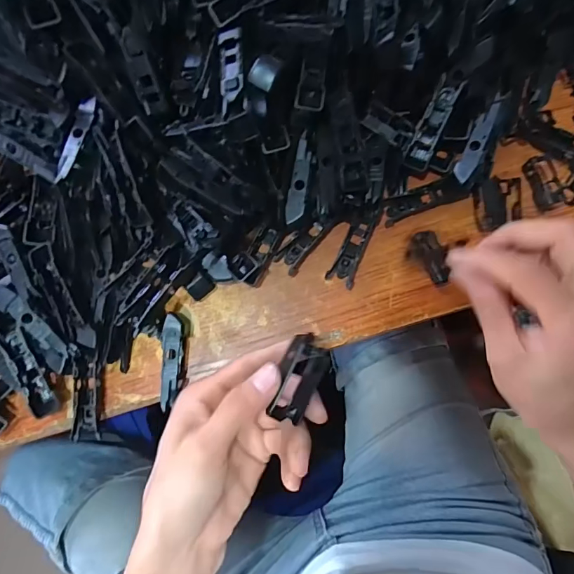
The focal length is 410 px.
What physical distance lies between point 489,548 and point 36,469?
45.7 cm

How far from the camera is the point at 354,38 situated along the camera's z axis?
284 millimetres

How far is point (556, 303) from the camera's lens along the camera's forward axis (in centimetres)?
19.8

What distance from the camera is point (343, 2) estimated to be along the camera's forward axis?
10.62 inches

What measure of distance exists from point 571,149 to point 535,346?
184mm

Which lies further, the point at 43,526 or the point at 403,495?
the point at 43,526

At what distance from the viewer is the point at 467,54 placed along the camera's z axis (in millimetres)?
288

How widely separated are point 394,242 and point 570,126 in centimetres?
16.9

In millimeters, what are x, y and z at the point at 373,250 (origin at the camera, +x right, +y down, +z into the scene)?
(66, -28, 317)

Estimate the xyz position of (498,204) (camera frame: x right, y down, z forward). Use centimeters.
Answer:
(16.0, -6.2, 31.4)

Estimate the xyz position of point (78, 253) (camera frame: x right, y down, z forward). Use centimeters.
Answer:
(-15.0, -2.4, 29.7)

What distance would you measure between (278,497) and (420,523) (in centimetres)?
27.0

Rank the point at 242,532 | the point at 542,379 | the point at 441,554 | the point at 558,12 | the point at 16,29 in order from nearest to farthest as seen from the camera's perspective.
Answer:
the point at 542,379 → the point at 16,29 → the point at 558,12 → the point at 441,554 → the point at 242,532

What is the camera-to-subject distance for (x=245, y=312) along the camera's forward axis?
312 millimetres

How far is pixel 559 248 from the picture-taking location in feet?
0.678

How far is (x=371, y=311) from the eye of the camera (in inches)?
12.11

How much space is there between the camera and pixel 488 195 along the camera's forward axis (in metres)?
0.314

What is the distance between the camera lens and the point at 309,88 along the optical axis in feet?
0.950

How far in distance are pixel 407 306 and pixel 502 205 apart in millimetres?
106

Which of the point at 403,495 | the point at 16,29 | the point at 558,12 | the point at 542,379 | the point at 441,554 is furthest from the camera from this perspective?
the point at 403,495

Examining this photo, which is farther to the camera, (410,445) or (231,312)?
(410,445)

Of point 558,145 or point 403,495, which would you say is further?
point 403,495

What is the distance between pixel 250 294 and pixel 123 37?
0.192 metres
